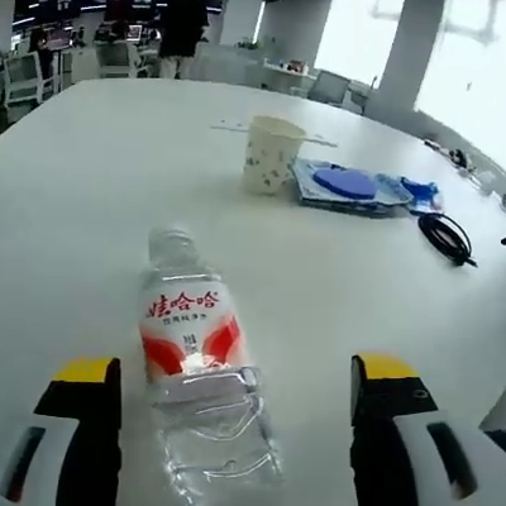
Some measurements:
Would you mind estimating how wide the paper cup at (273, 138) is? -> ~2.1 inches.
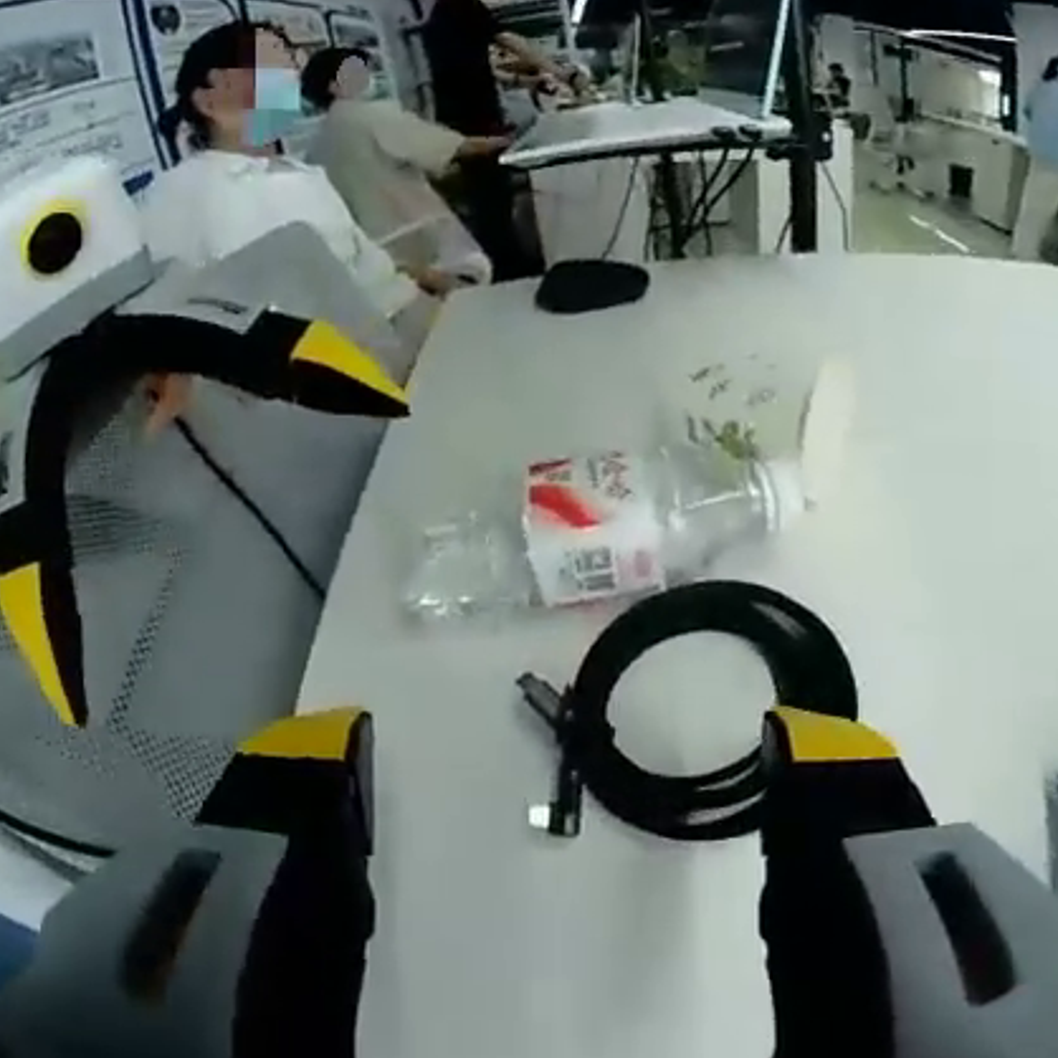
Would you mind estimating how wide the bottle at (608, 525) is? -> ~2.3 inches.
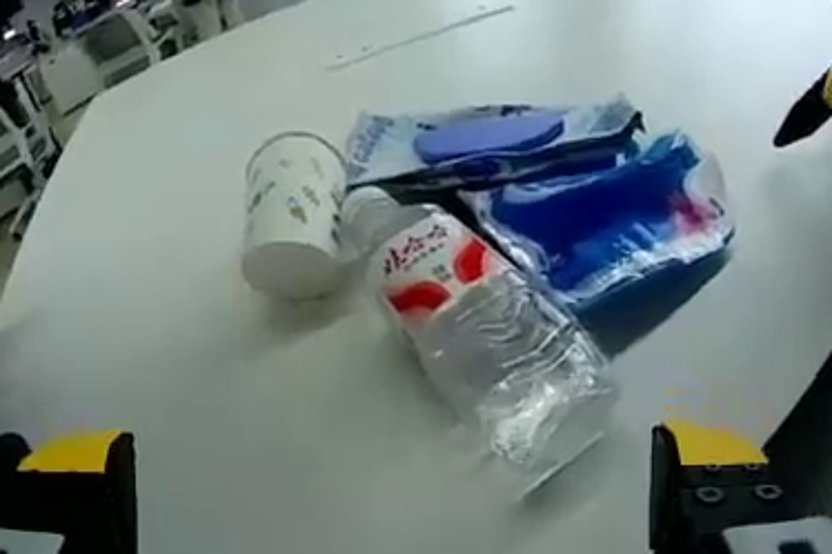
Would you mind estimating how wide the white paper cup at (296, 179) is? -> ~1.9 inches.
